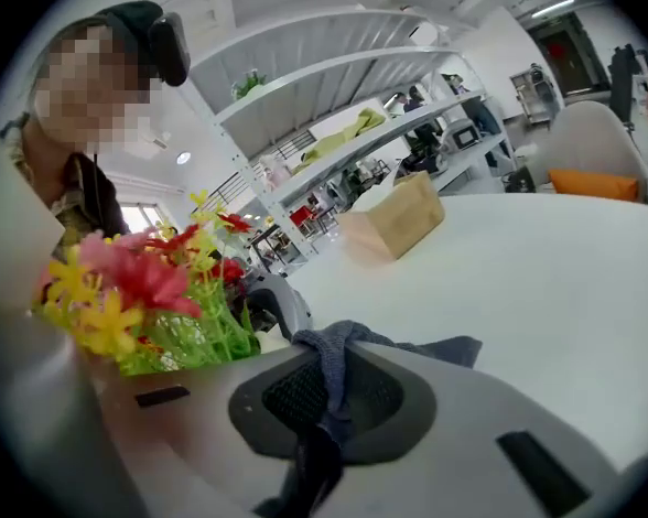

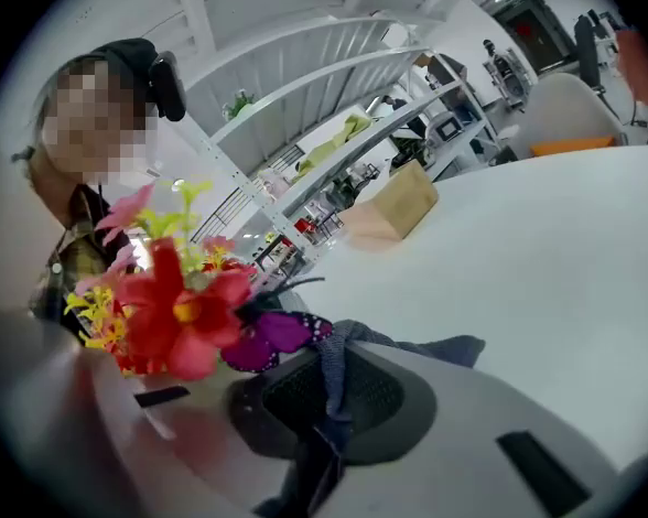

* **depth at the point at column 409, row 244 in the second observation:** 22.7 centimeters
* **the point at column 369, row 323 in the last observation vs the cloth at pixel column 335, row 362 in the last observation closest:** the cloth at pixel column 335, row 362 in the last observation
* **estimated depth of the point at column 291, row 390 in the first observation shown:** 6.8 centimeters
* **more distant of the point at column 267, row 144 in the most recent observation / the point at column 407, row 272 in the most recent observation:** the point at column 267, row 144 in the most recent observation
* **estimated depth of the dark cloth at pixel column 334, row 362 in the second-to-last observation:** 8.7 centimeters
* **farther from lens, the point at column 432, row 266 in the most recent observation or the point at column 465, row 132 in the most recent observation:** the point at column 465, row 132 in the most recent observation
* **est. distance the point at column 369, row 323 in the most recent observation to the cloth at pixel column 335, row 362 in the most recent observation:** 9.7 centimeters
